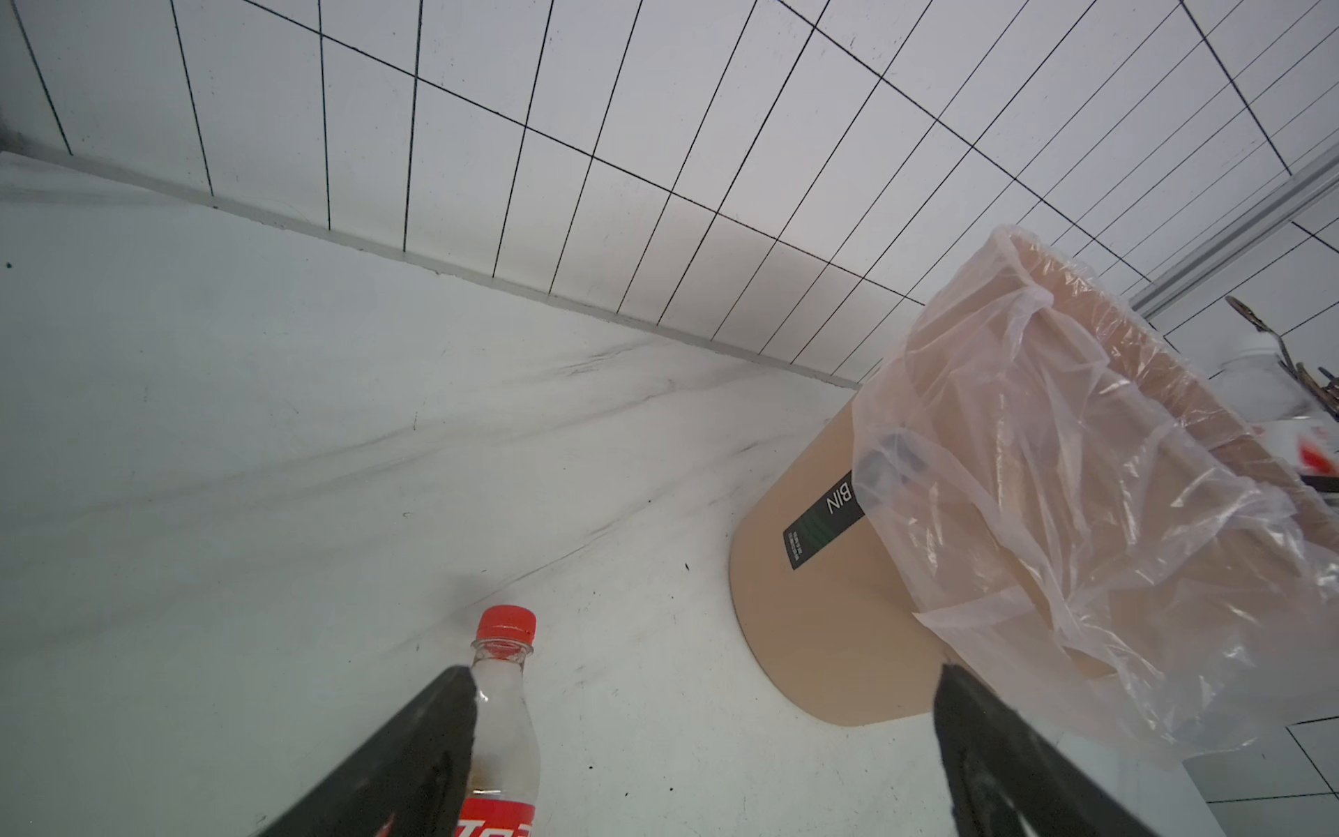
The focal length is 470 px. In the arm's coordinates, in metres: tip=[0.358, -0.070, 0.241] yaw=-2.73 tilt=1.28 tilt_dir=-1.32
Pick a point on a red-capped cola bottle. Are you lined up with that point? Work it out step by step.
Red-capped cola bottle: pixel (504, 717)
Spot straight below the gripper: (496, 799)
Gap right in the picture ≈ -0.003 m
Gap up in the picture ≈ 0.030 m
Picture right, in the arm's axes = (cos(yaw), sin(yaw)) = (cos(-2.73), sin(-2.73)) = (-0.916, -0.400)
Picture up, in the arm's axes = (-sin(yaw), cos(yaw)) = (0.400, -0.916)
Move = gap right · picture right + gap up · picture up = -0.003 · (-0.916, -0.400) + 0.030 · (0.400, -0.916) = (0.015, -0.026) m
Target = tip + move = (0.358, -0.070) + (0.015, -0.026) = (0.373, -0.096) m
Distance to move = √(0.015² + (-0.026)²) = 0.030 m
Lined up (within 0.02 m)? 0.030 ≥ 0.02, so no
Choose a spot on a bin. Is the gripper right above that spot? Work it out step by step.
Bin: pixel (797, 616)
Spot straight below the gripper: (496, 799)
Gap right in the picture ≈ 0.166 m
Gap up in the picture ≈ 0.099 m
Picture right, in the arm's axes = (cos(yaw), sin(yaw)) = (cos(-2.73), sin(-2.73)) = (-0.916, -0.400)
Picture up, in the arm's axes = (-sin(yaw), cos(yaw)) = (0.400, -0.916)
Move = gap right · picture right + gap up · picture up = 0.166 · (-0.916, -0.400) + 0.099 · (0.400, -0.916) = (-0.112, -0.157) m
Target = tip + move = (0.358, -0.070) + (-0.112, -0.157) = (0.246, -0.227) m
Distance to move = √((-0.112)² + (-0.157)²) = 0.193 m
Lined up (within 0.02 m)? 0.193 ≥ 0.02, so no
